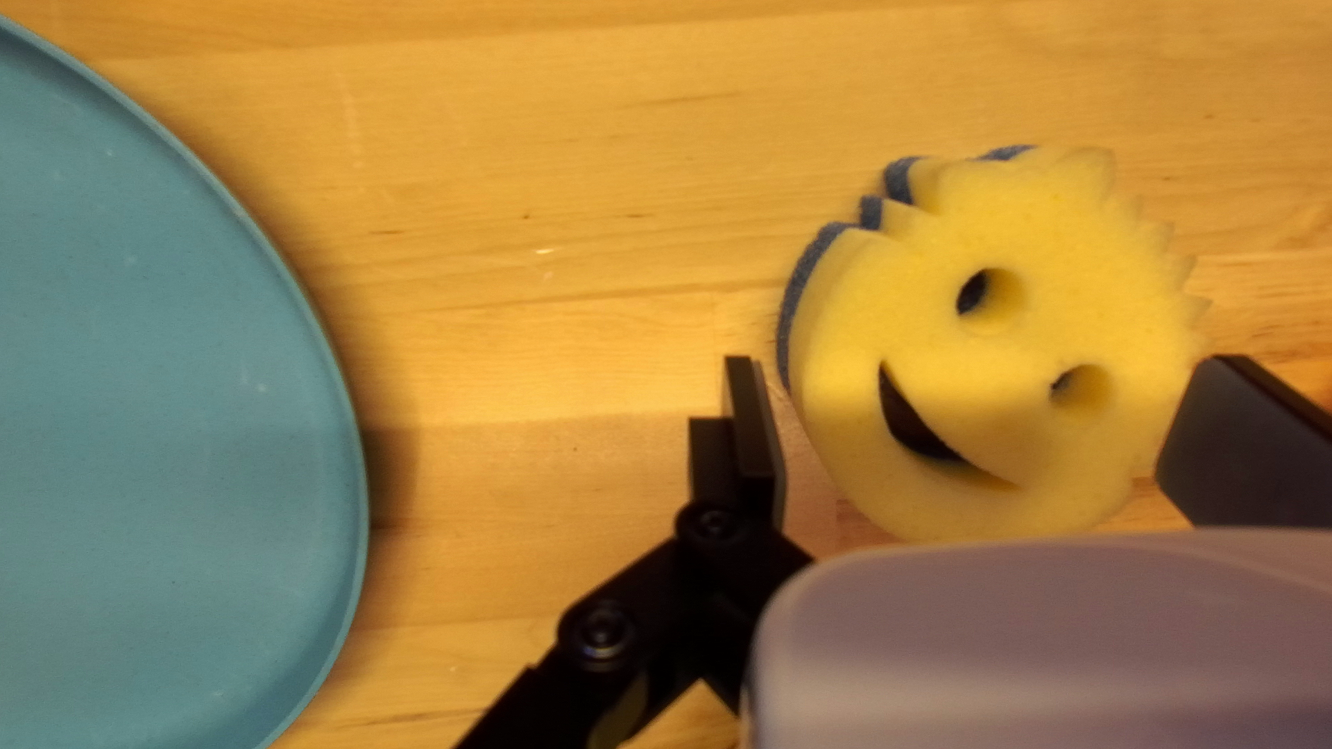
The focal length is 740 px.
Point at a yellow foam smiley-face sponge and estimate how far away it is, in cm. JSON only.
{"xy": [1032, 220], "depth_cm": 17.0}
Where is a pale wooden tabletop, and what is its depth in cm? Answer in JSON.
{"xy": [541, 153], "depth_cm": 19.9}
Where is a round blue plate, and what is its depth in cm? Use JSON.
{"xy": [166, 401], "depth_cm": 21.4}
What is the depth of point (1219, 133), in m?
0.20
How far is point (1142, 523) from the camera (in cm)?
24.1
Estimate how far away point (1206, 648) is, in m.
0.07
